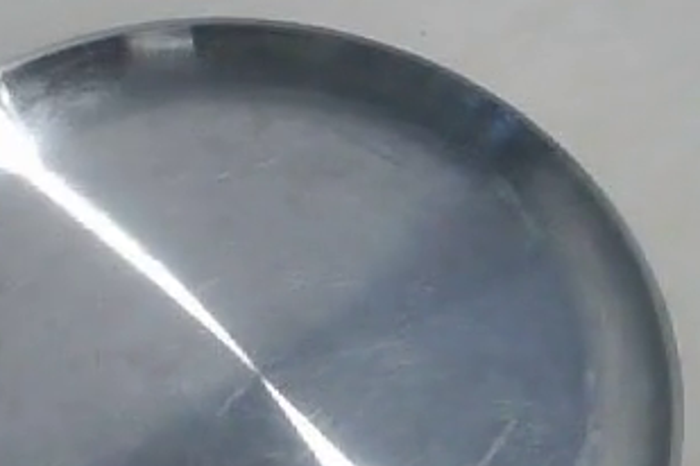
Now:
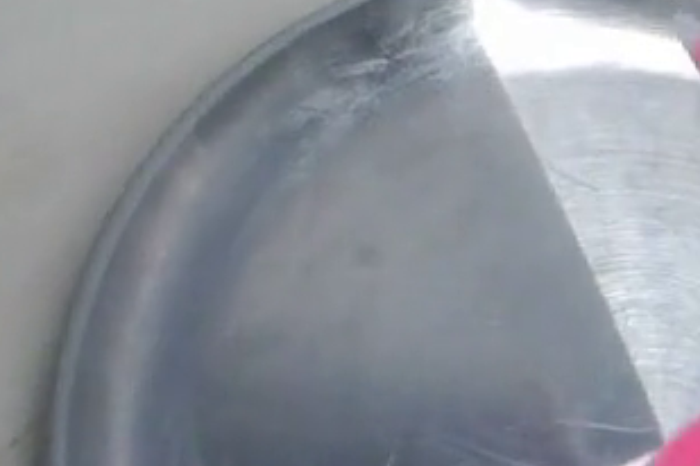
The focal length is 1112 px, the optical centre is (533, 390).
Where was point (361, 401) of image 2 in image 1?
[10, 398]
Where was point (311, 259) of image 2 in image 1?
out of view
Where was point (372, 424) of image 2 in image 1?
[22, 412]
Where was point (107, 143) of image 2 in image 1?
out of view
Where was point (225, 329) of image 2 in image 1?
out of view
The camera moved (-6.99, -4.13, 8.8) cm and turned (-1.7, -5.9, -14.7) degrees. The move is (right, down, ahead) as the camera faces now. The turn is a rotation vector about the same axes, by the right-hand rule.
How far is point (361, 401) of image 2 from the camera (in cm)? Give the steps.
In image 1: (10, 398)
Lens distortion: small
Without the rotation = (10, 398) rotated by (1.7, 5.9, 14.7) degrees = (160, 252)
Shift in x = 160 - 361 = -201 px
Pixels from centre = 160 - 533 = -373 px
Depth = (focal length * move right - pixels from centre * move ahead) / shift = (1112 * (-6.99) - (-373) * 8.8) / (-201) = (-7772.88 - (-3282.4)) / (-201) = -4490.48 / (-201) = 22.3 cm
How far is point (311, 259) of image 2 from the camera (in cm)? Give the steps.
In image 1: out of view, so can't triangulate
Depth ≈ 24.0 cm
